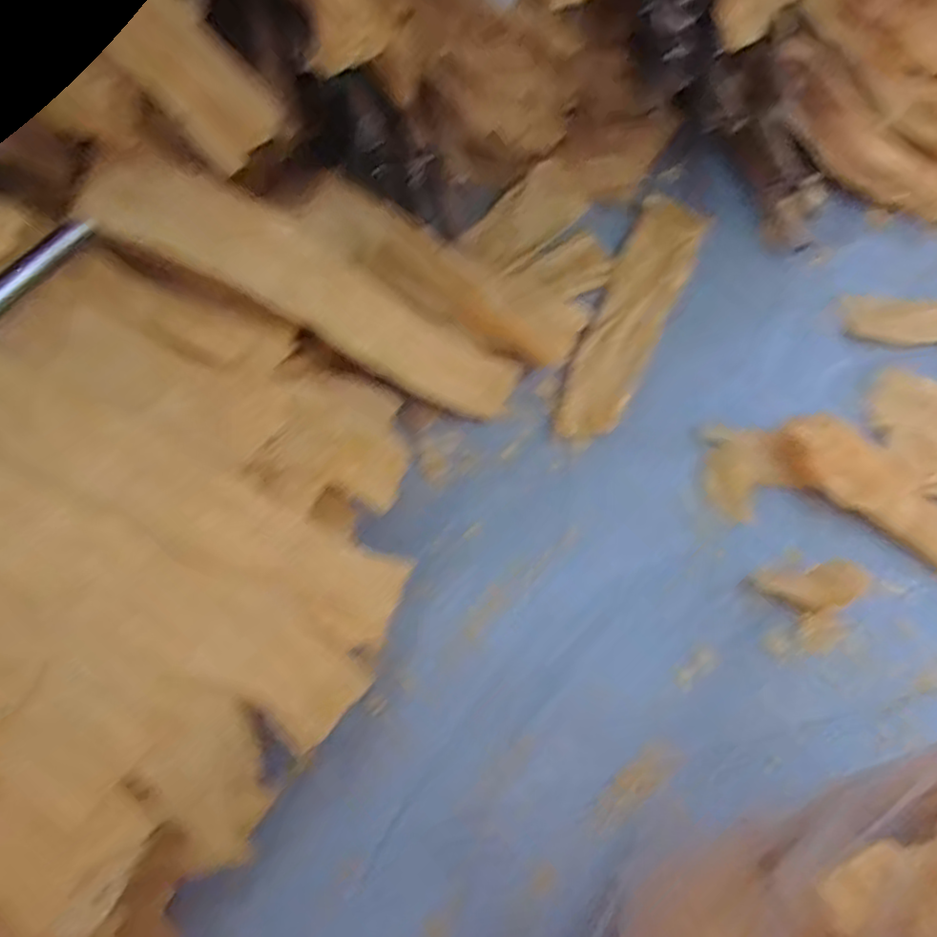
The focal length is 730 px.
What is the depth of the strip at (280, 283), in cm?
62.6
